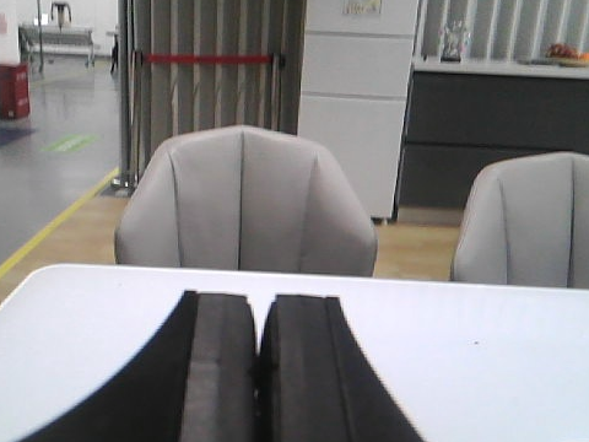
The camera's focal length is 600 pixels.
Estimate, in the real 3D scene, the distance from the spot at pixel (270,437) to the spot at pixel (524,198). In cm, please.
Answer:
That's roughly 112.3 centimetres.
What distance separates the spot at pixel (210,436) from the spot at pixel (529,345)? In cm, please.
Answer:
Close to 79.2 centimetres.
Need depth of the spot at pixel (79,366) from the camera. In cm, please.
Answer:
Somewhere near 67.4 centimetres.
